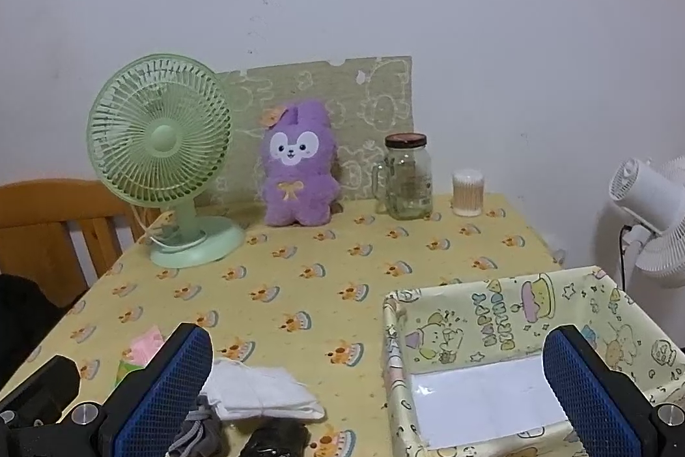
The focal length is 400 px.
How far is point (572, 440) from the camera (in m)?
0.18
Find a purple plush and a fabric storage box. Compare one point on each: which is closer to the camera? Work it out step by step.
Purple plush: pixel (298, 150), depth ≈ 67.7 cm
Fabric storage box: pixel (504, 418), depth ≈ 28.2 cm
Comparison: 28.2 < 67.7
Answer: fabric storage box
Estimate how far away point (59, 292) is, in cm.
83.0
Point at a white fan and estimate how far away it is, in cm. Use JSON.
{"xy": [681, 203], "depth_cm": 61.8}
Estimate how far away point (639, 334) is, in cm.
24.1
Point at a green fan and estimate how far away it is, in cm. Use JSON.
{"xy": [160, 118], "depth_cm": 45.9}
